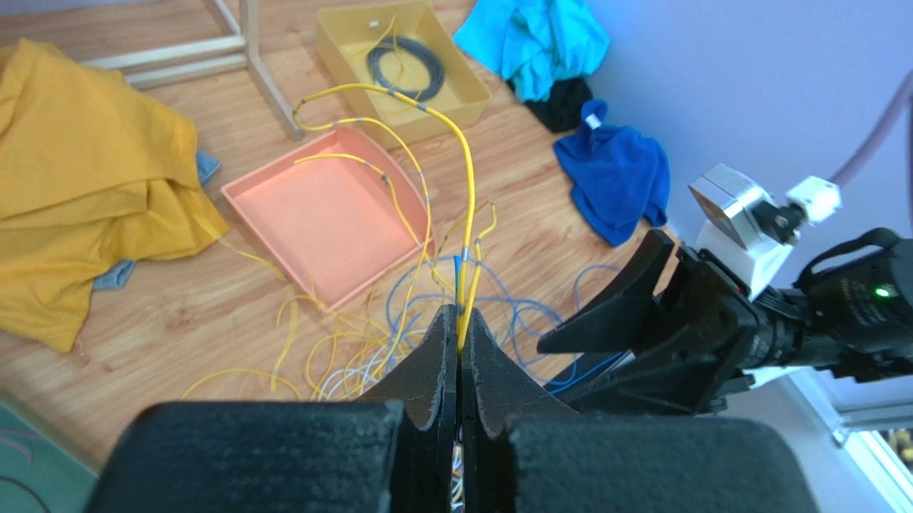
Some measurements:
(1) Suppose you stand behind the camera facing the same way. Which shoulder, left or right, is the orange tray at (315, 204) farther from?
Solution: right
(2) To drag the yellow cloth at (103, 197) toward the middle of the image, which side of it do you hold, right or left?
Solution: right
